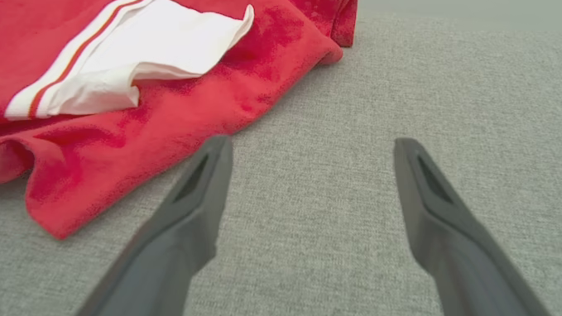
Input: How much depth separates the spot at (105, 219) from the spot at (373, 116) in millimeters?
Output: About 51 mm
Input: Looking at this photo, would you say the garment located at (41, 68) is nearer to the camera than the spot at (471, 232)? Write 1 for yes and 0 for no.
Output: 0
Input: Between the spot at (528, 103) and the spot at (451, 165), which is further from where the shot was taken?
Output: The spot at (528, 103)
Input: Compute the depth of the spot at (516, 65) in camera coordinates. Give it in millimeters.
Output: About 291 mm
